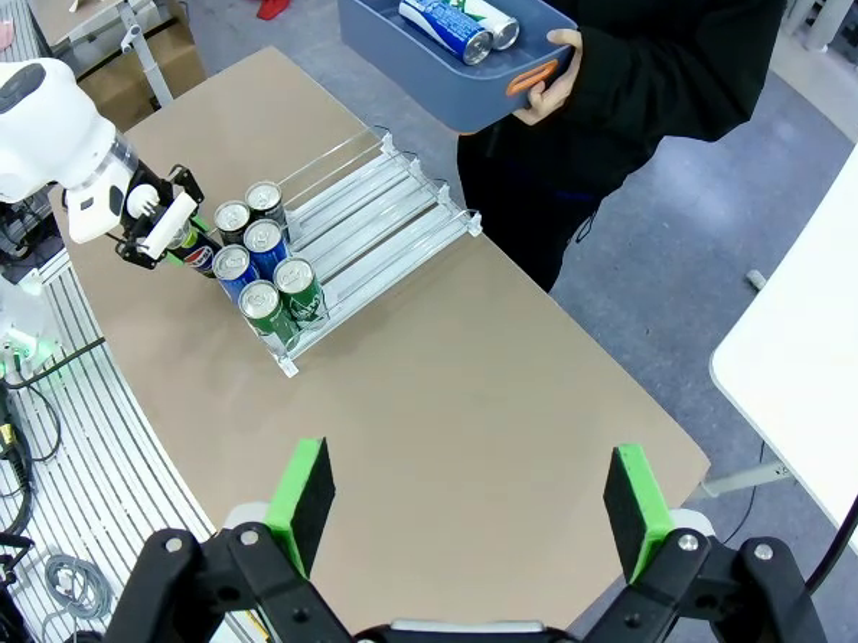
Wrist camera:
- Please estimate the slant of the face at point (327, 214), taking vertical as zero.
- about 89°
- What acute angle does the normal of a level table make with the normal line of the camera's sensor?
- about 23°
